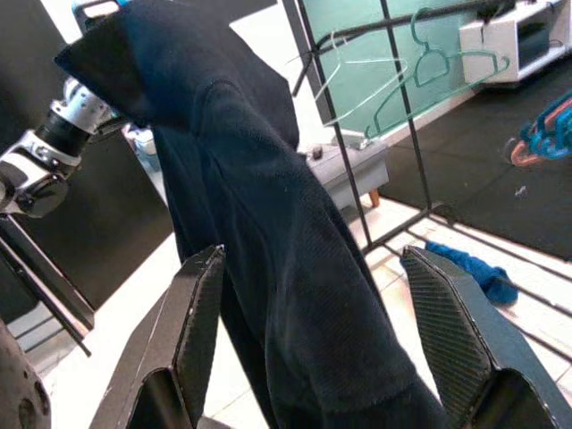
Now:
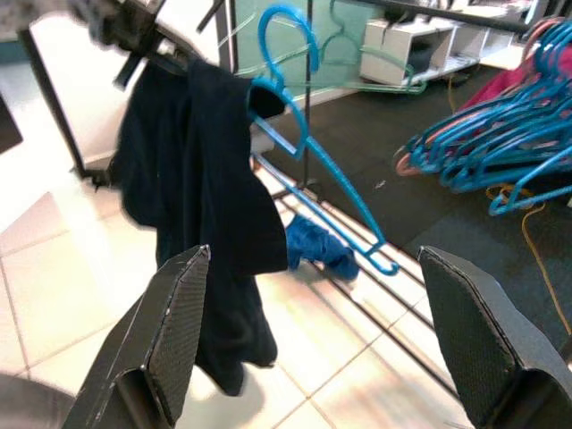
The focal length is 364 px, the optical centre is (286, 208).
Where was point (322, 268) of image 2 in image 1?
hidden
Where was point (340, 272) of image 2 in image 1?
[494, 297]
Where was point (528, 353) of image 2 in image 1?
on the gripper
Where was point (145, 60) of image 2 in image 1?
moved
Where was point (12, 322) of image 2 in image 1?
hidden
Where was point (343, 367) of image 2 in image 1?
hidden
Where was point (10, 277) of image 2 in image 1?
hidden
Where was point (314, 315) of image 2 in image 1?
hidden
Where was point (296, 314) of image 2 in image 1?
hidden
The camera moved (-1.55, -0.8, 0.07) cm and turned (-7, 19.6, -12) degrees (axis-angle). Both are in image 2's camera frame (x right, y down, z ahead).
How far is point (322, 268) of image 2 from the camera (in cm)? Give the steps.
Same point in image 1: hidden, so can't triangulate
Estimated depth ≈ 117.2 cm
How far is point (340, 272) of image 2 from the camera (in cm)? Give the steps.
Same point in image 1: (494, 297)
Lens distortion: small
With the camera's turn undone = (494, 297) rotated by (7, -19.6, 12) degrees = (334, 267)
Parallax in x = 334 - 340 = -6 px, too small to triangulate
Estimated depth ≈ 113.4 cm
